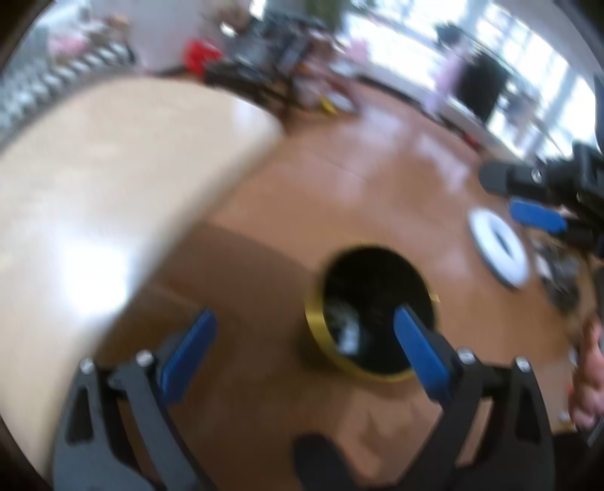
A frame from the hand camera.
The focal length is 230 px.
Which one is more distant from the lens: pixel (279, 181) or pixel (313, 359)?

pixel (279, 181)

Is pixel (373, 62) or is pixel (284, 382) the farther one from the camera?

pixel (373, 62)

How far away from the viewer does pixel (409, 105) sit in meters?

2.382 m

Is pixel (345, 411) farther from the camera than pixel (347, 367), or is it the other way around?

pixel (345, 411)

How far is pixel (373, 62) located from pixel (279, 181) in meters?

2.788 m

